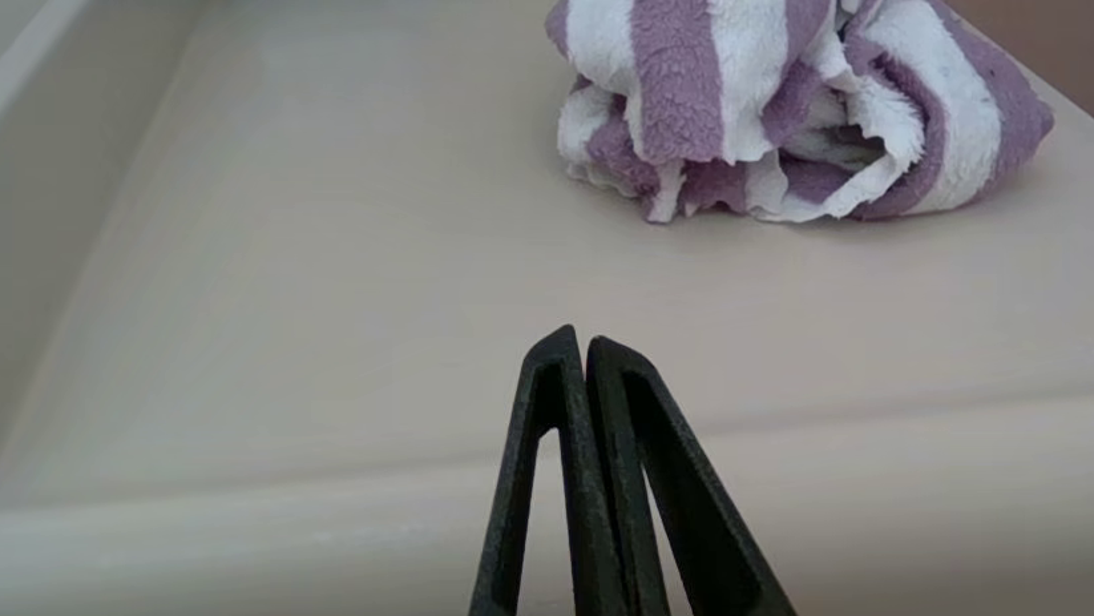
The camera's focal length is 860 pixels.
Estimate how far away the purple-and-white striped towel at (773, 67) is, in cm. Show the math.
Physical span ≈ 13.7 cm
Edge pixels: (574, 67), (1017, 67)
Span in pixels = 1017 − 574 = 443 px
Depth = focal length × physical span ÷ span in pixels = 860 × 13.7 ÷ 443 = 26.6 cm
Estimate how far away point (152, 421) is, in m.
0.220
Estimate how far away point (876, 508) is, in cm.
19.2
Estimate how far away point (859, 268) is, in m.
0.250
